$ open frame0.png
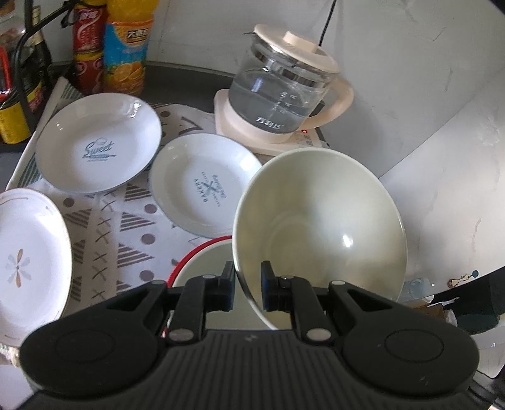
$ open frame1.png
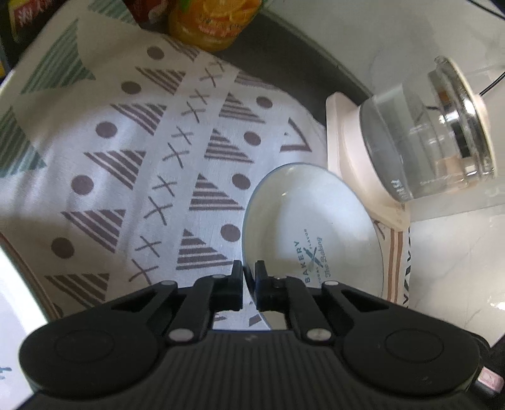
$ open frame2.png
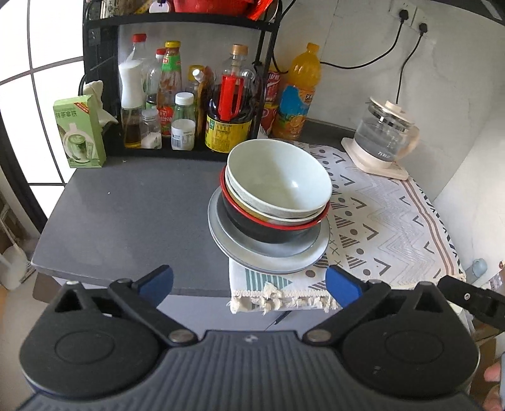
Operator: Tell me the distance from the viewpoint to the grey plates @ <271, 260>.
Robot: 31.9 cm
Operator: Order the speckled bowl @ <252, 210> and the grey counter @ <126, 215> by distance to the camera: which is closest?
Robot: the speckled bowl
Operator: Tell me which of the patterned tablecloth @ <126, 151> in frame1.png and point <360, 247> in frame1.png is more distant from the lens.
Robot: point <360, 247> in frame1.png
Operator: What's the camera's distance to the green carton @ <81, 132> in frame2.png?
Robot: 36.9 cm
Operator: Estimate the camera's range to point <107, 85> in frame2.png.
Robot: 48.3 cm
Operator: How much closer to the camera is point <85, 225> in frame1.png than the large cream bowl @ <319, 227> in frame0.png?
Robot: 8.1 cm
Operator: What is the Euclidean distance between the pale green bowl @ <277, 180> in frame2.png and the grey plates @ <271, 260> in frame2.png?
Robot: 13.1 cm
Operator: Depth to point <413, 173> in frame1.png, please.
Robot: 20.4 cm
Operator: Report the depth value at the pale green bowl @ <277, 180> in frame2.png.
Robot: 37.4 cm
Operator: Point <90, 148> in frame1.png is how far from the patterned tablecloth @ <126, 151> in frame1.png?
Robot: 2.8 cm
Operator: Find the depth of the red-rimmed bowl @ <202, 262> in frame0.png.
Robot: 19.8 cm
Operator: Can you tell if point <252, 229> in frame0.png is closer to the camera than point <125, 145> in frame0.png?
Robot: yes
